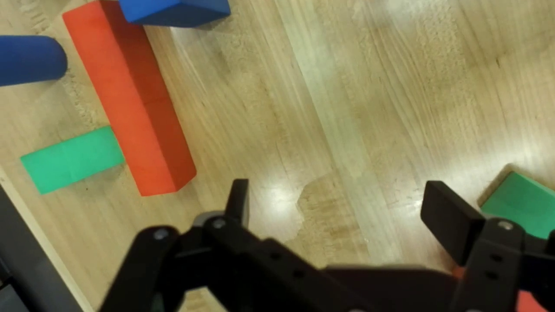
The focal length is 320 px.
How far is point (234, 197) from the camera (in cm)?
13.4
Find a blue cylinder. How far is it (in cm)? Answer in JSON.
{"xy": [30, 59], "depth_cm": 25.2}
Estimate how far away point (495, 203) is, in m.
0.23
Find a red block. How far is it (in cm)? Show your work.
Location: (129, 100)
Edges: (104, 109), (164, 82)
Apparent size = sqrt((164 - 104)^2 + (109 - 82)^2) = 66 px
True size ≈ 5.1 cm
Depth = focal length * true size / apparent size = 320 * 5.1 / 66 = 24.7 cm
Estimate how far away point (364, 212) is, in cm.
27.3
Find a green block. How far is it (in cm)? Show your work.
Location: (74, 157)
Edges: (65, 140), (80, 180)
Apparent size = sqrt((80 - 65)^2 + (180 - 140)^2) = 43 px
True size ≈ 3.7 cm
Depth = focal length * true size / apparent size = 320 * 3.7 / 43 = 27.5 cm
